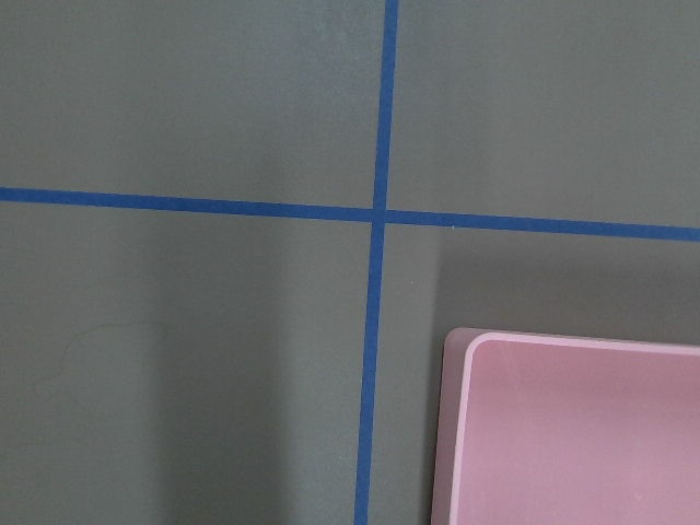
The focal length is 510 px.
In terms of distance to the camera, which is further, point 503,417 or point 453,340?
point 503,417

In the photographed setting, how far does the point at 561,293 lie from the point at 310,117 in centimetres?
23.2

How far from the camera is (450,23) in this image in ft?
1.26

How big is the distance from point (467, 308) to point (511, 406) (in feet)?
0.26

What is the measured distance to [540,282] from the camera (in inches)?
15.09

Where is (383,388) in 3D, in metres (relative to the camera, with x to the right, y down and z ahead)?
(0.024, 0.096, 0.381)

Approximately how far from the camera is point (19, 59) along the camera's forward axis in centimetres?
37.7

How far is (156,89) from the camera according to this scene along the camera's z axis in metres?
0.38

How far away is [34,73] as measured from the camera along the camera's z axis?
377mm

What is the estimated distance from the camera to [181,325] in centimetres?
37.8

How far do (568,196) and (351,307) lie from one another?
0.607 ft

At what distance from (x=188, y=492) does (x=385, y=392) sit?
0.17 metres

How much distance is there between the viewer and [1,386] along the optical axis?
0.38m

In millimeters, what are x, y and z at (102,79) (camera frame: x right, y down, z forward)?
(-187, -136, 378)

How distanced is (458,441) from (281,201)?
208 millimetres

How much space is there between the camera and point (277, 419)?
37.9 centimetres

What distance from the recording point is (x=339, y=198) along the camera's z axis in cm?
38.1

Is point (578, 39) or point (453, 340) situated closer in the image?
point (453, 340)

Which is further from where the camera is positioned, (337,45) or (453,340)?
(337,45)

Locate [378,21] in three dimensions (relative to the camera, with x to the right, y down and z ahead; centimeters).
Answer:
(2.1, -18.1, 38.2)

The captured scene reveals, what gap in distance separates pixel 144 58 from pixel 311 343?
0.25 metres
